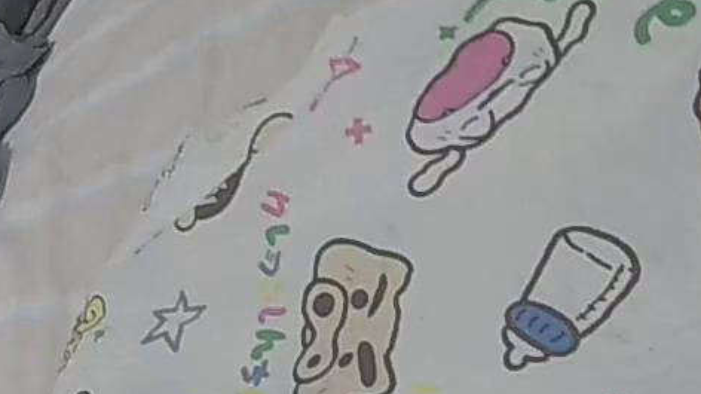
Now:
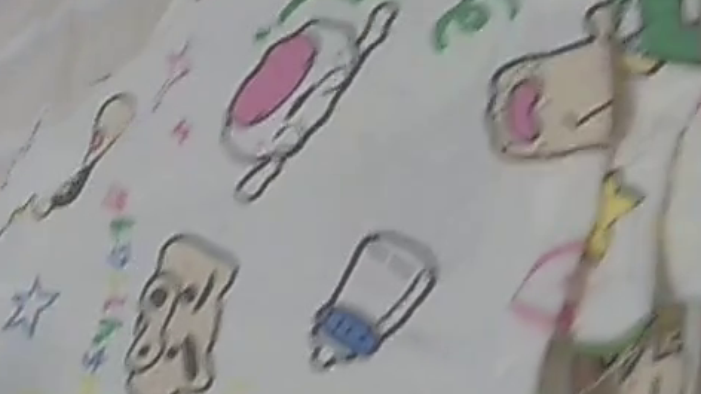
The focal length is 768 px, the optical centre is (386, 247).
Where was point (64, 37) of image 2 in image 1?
[204, 60]
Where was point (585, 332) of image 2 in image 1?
out of view
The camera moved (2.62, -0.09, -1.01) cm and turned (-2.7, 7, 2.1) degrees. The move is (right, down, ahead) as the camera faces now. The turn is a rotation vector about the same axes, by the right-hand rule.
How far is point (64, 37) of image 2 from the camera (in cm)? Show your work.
In image 1: (204, 60)
Lens distortion: too large to triangulate
Estimated depth ≈ 41.0 cm
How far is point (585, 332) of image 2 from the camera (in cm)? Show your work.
In image 1: out of view, so can't triangulate
Estimated depth ≈ 15.4 cm
